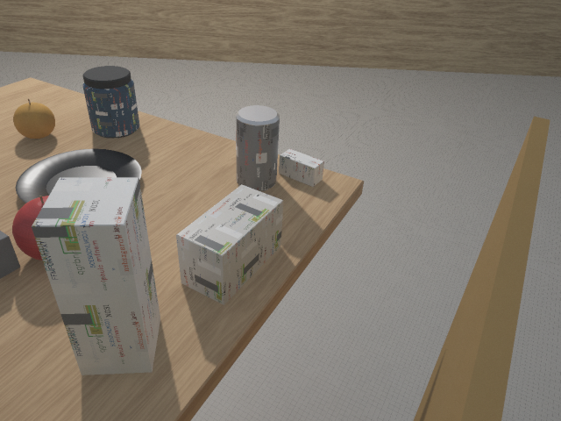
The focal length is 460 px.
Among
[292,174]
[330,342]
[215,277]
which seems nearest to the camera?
[215,277]

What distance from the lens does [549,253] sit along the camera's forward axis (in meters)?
2.12

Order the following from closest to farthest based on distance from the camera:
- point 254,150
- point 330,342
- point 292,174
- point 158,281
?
1. point 158,281
2. point 254,150
3. point 292,174
4. point 330,342

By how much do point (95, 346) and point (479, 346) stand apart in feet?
1.09

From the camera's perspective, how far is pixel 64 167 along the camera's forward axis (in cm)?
75.9

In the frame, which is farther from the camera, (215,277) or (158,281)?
(158,281)

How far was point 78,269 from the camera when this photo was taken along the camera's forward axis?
37.7 centimetres

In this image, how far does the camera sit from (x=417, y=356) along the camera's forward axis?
5.324 ft

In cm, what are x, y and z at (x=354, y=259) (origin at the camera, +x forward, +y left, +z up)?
(202.6, -32.5, -21.4)

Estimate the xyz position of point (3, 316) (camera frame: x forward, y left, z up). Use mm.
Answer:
(512, 308, -117)

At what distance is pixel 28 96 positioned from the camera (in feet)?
3.28

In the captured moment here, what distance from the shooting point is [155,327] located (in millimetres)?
486

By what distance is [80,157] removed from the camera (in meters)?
0.78

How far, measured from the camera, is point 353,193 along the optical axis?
75.1cm

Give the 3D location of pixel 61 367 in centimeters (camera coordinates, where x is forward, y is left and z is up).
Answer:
(46.4, 22.0, -15.7)

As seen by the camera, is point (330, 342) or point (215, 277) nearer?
point (215, 277)

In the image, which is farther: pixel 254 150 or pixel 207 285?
pixel 254 150

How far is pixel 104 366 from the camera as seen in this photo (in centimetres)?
45.1

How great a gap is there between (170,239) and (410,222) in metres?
1.82

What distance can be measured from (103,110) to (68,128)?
11.3 cm

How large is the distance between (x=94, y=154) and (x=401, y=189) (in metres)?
1.99

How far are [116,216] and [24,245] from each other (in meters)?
0.25

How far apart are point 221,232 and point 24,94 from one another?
741mm
